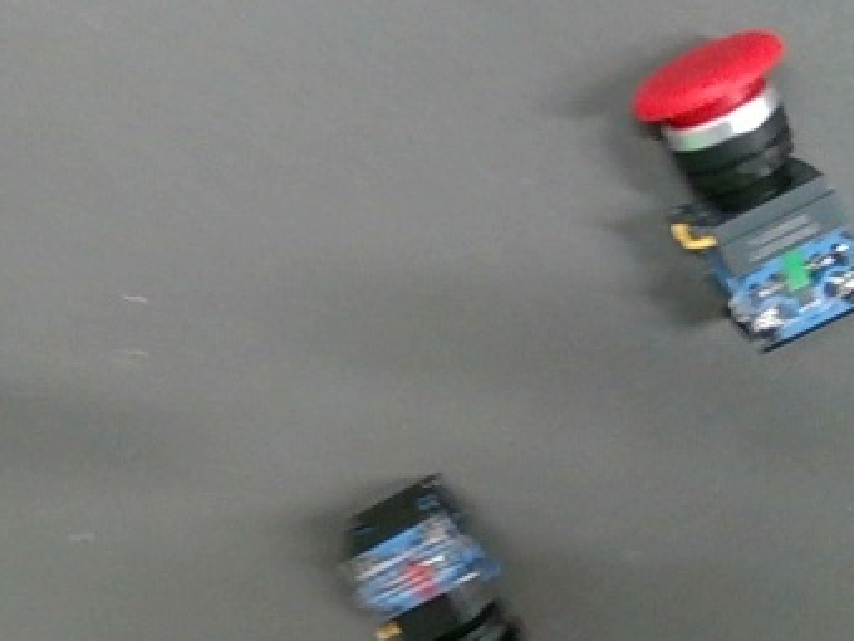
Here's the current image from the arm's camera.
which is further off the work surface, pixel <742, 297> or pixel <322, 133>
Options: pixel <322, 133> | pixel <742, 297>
pixel <742, 297>

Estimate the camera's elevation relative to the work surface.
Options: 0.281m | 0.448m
0.281m

